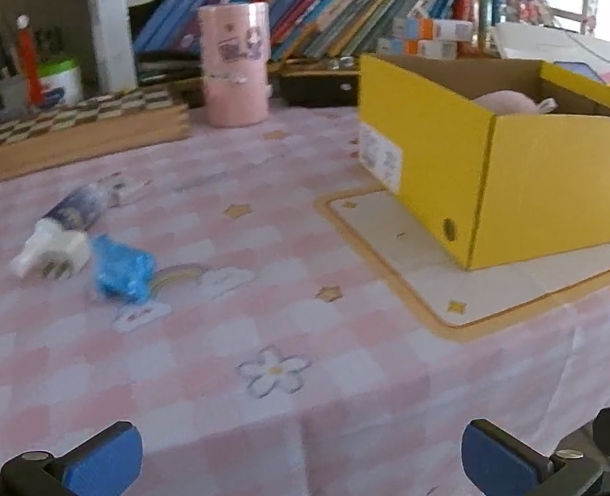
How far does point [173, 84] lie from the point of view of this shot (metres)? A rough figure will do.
In this image, the depth of point [173, 84] is roughly 0.72 metres.
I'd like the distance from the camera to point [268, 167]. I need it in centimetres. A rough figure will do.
Relative to the camera, point [268, 167] sits at a depth of 51 centimetres.
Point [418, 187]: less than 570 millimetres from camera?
Yes.
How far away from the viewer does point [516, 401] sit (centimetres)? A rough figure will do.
The estimated depth of point [516, 401] from the camera is 31 centimetres.
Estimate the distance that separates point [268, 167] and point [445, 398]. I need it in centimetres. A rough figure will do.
The real-world distance between point [268, 167] and point [445, 398] is approximately 31 centimetres.
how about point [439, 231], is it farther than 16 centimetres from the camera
Yes.
